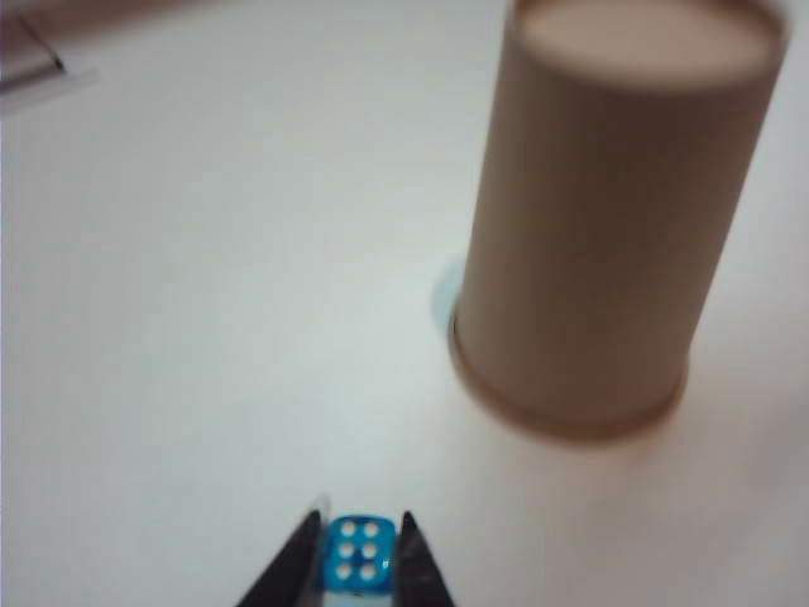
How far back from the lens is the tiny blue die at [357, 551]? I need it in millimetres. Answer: 95 mm
